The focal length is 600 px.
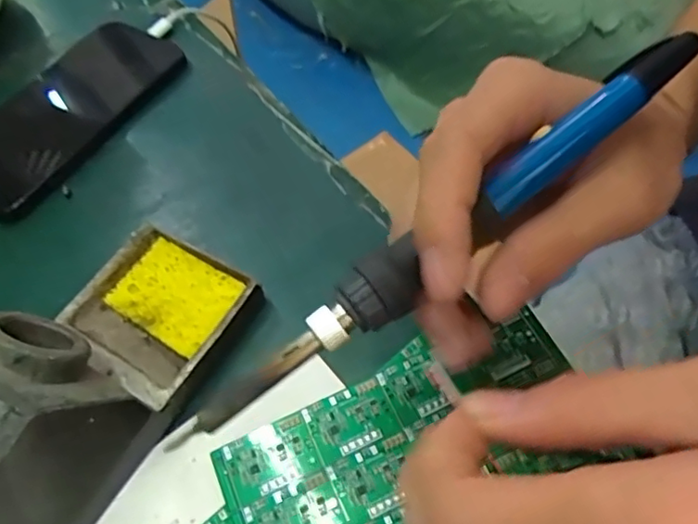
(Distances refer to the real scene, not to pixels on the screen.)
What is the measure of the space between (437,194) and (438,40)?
1.116m

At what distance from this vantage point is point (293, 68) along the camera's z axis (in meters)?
1.541

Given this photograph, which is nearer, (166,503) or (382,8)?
(166,503)

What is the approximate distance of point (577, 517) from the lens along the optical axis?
120 millimetres

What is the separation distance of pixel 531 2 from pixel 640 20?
0.631ft

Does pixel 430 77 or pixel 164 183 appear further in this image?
pixel 430 77

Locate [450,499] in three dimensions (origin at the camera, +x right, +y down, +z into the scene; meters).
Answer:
(0.023, 0.053, 0.136)

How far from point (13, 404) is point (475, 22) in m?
1.139

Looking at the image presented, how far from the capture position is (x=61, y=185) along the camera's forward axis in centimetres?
32.5

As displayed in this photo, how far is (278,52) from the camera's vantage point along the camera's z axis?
61.94 inches

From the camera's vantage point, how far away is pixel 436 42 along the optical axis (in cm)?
119.3

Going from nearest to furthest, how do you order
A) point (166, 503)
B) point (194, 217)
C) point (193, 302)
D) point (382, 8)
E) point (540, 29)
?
point (166, 503)
point (193, 302)
point (194, 217)
point (540, 29)
point (382, 8)

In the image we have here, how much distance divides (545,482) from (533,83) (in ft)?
0.406

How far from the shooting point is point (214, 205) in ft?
1.028

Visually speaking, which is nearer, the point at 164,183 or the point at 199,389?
the point at 199,389

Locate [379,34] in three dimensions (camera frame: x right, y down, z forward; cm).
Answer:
(6.4, -47.8, 125.9)

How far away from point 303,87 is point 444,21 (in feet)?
1.521

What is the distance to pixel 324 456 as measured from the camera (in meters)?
0.235

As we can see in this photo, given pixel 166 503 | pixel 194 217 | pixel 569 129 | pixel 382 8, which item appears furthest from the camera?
pixel 382 8

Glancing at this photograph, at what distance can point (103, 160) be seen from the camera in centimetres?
33.5

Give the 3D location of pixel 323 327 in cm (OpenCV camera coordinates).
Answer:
(-0.8, 2.0, 18.3)

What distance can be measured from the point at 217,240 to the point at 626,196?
0.628 ft

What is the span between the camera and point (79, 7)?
40.6 cm
